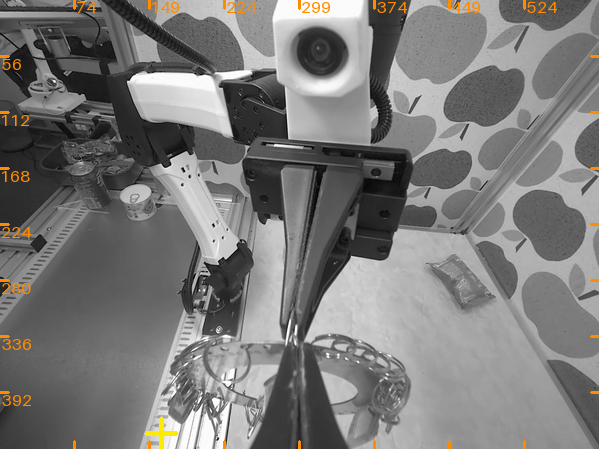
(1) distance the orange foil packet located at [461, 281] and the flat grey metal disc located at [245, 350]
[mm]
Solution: ~718 mm
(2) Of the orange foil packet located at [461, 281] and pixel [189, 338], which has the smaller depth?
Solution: Pixel [189, 338]
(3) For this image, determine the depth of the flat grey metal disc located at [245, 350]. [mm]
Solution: ~113 mm
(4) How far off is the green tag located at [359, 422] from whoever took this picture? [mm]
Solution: ~138 mm
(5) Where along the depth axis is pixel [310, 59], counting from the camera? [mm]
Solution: ~97 mm
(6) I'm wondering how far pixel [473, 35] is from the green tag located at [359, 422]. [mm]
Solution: ~694 mm
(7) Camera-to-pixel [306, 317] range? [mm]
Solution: ~113 mm
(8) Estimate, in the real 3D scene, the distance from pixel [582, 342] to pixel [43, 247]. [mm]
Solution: ~1258 mm
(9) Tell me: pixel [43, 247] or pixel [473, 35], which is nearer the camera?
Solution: Pixel [473, 35]
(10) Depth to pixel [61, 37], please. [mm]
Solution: ~601 mm
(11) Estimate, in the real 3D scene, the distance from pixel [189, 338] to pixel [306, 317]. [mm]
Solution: ~510 mm
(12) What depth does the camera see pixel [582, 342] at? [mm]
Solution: ~570 mm
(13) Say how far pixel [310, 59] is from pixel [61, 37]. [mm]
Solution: ~862 mm
